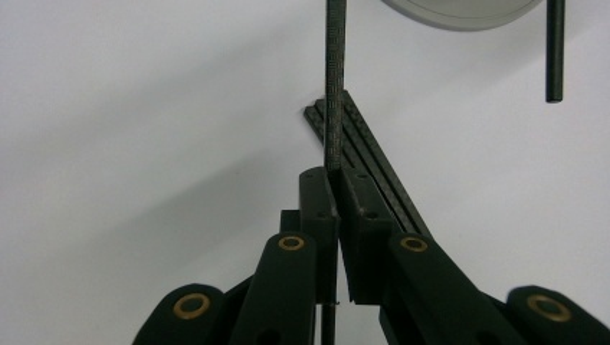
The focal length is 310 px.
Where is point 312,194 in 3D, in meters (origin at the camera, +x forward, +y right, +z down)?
(0.087, 0.002, 0.006)

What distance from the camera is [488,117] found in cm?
17.9

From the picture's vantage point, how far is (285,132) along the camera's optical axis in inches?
6.35

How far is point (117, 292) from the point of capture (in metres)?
0.147

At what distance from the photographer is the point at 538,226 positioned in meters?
0.181

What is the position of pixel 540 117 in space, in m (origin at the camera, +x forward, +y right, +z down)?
(0.184, 0.140, -0.033)

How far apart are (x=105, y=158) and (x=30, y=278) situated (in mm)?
63

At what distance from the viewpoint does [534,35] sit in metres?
0.186

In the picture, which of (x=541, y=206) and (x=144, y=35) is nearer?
(x=144, y=35)

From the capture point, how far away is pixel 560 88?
0.102 m

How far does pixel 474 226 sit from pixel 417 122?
0.067 metres

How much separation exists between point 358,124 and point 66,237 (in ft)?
0.495

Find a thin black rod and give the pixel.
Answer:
(334, 79)

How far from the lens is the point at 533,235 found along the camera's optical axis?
0.592 feet

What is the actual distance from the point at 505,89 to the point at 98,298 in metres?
0.243

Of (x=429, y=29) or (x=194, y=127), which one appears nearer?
(x=194, y=127)

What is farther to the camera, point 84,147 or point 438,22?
point 438,22

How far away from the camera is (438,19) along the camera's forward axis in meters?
0.173
